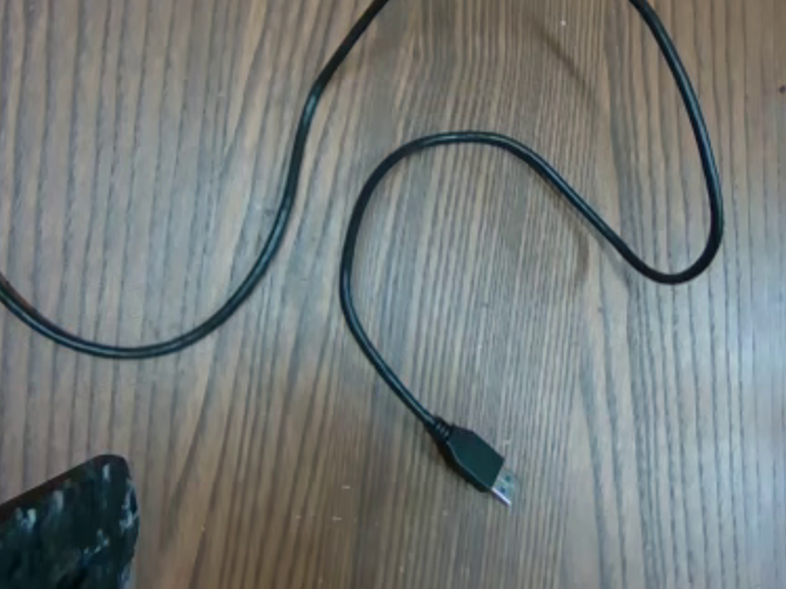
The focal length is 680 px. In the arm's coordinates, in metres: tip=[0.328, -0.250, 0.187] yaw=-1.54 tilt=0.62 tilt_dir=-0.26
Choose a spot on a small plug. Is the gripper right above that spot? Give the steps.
Small plug: pixel (472, 457)
Spot straight below the gripper: (383, 398)
Error right in the picture ≈ 0.036 m
Error up in the picture ≈ -0.023 m
Picture right, in the arm's axes = (cos(yaw), sin(yaw)) = (cos(-1.54), sin(-1.54)) = (0.031, -1.000)
Picture up, in the arm's axes = (-sin(yaw), cos(yaw)) = (1.000, 0.031)
Move = error right · picture right + error up · picture up = 0.036 · (0.031, -1.000) + (-0.023) · (1.000, 0.031) = (-0.022, -0.037) m
Goal = tip + move = (0.328, -0.250) + (-0.022, -0.037) = (0.306, -0.287) m
Distance to move = √((-0.022)² + (-0.037)²) = 0.043 m
Lined up (within 0.02 m)? 0.043 ≥ 0.02, so no
